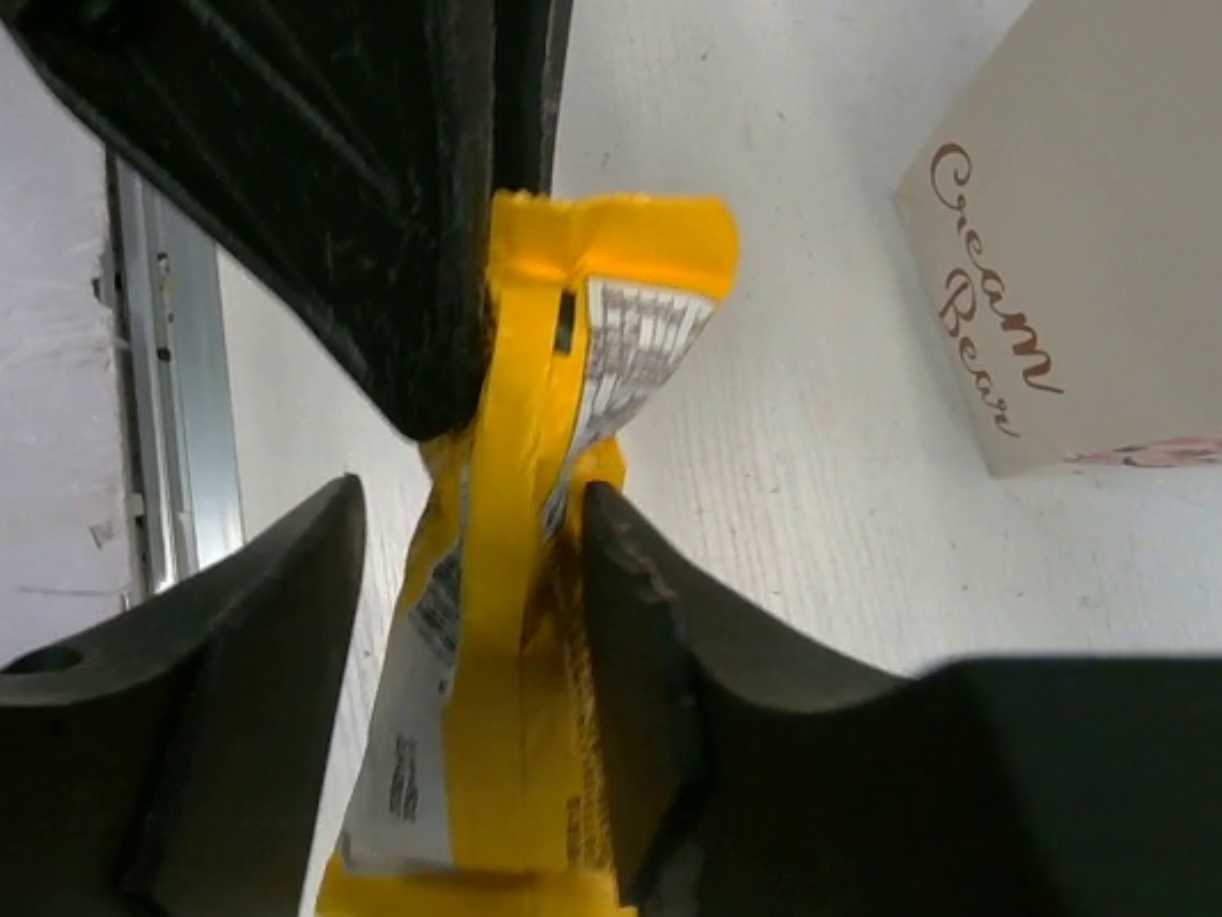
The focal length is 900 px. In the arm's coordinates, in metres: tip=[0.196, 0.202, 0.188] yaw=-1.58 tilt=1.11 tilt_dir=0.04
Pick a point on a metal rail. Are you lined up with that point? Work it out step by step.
Metal rail: at (161, 393)
Going straight down, the gripper lands at: (471, 503)
Error right in the image: about -0.146 m
Error up in the image: about 0.061 m
Image right, in the arm's axes = (cos(yaw), sin(yaw)) = (cos(-1.58), sin(-1.58)) = (-0.009, -1.000)
Image up, in the arm's axes = (-sin(yaw), cos(yaw)) = (1.000, -0.009)
Move = error right * image right + error up * image up = -0.146 * (-0.009, -1.000) + 0.061 * (1.000, -0.009) = (0.062, 0.145) m
Target = tip + move = (0.196, 0.202) + (0.062, 0.145) = (0.258, 0.347) m
Distance to move = sqrt(0.062^2 + 0.145^2) = 0.158 m
Lined up (within 0.02 m)? 0.158 >= 0.02, so no
